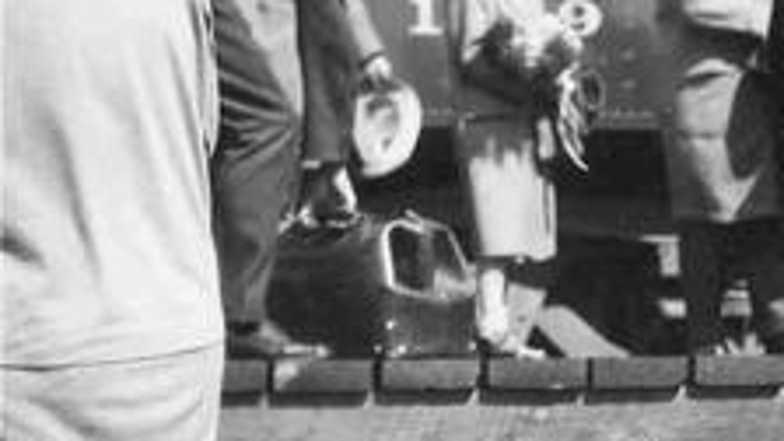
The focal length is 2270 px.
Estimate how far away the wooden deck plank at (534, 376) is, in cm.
481.6
